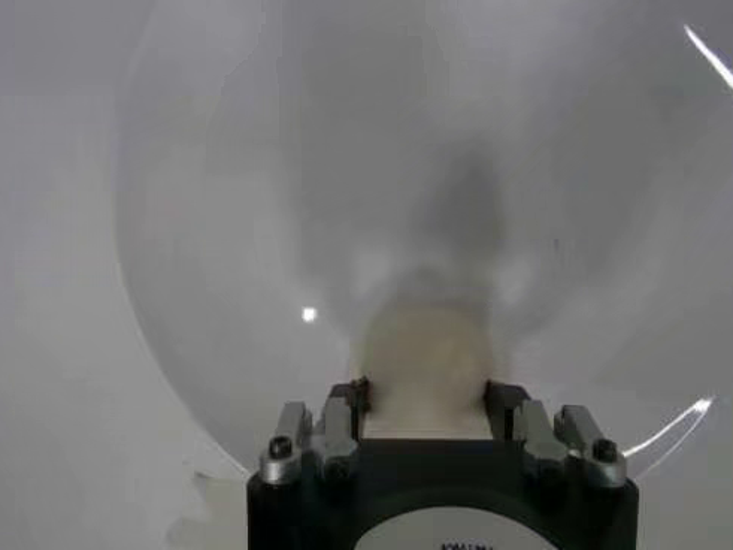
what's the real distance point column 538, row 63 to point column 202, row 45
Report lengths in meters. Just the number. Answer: 0.159
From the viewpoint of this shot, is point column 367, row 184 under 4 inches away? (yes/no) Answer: No
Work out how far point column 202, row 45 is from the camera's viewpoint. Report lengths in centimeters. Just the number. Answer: 22.9
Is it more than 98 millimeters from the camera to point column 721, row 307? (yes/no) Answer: Yes
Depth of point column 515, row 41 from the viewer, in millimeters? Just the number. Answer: 233
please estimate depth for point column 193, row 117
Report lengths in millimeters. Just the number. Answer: 236
